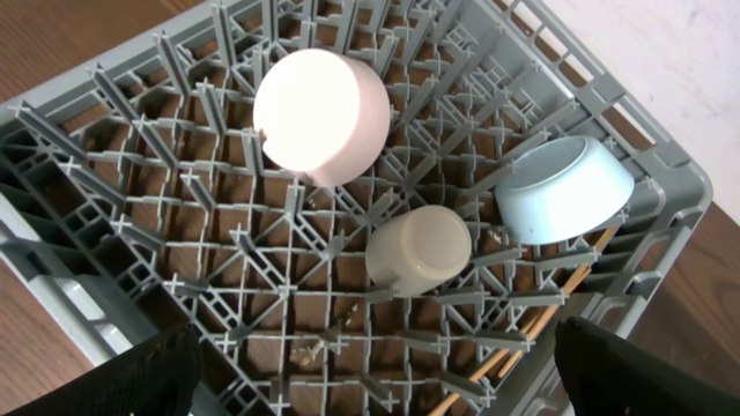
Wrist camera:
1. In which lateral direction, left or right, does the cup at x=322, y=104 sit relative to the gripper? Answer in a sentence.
The cup at x=322, y=104 is positioned to the gripper's left.
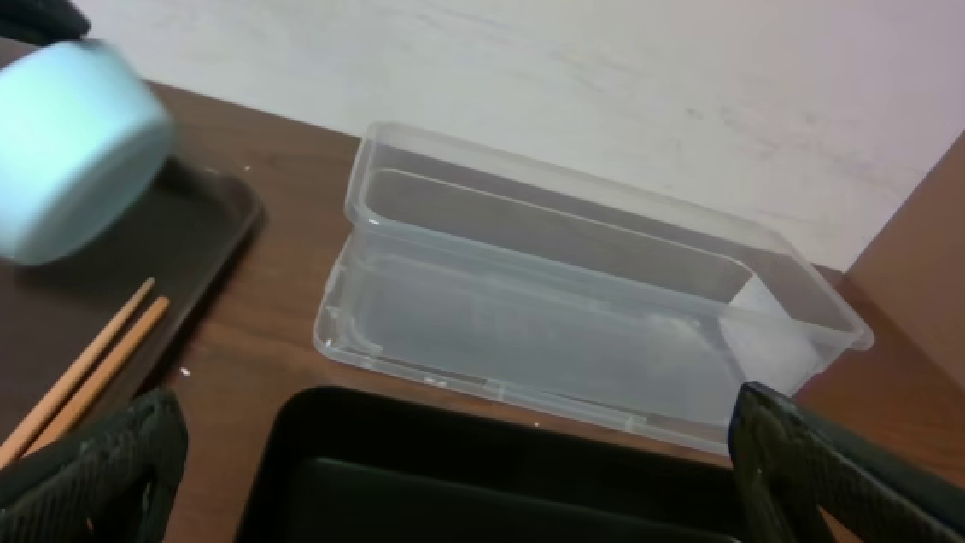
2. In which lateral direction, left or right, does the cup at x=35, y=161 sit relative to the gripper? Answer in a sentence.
The cup at x=35, y=161 is positioned to the gripper's left.
